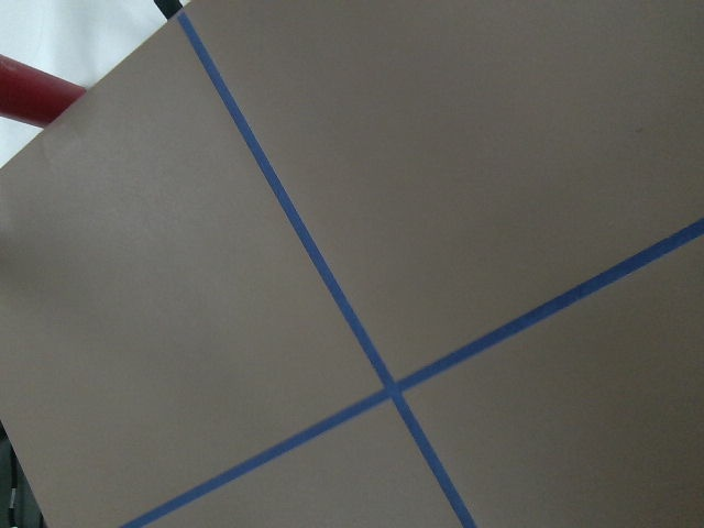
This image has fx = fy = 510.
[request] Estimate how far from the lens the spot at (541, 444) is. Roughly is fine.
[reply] 0.39m
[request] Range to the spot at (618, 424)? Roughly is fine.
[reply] 0.37m
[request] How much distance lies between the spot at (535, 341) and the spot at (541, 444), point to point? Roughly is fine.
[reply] 0.08m
